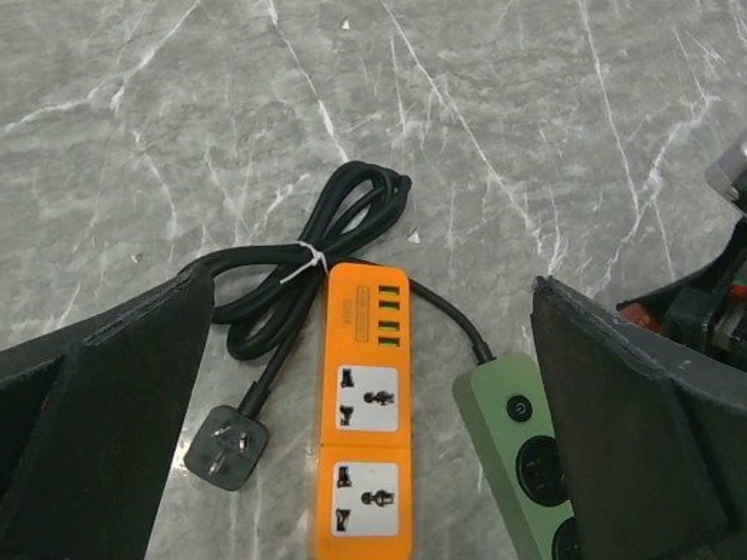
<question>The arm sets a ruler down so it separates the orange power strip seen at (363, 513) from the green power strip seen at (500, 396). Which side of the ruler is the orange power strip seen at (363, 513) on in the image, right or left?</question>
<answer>Left.</answer>
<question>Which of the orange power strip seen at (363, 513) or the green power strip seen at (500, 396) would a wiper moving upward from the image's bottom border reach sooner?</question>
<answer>The orange power strip.</answer>
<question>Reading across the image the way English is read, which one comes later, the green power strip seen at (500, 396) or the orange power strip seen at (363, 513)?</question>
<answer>The green power strip.</answer>
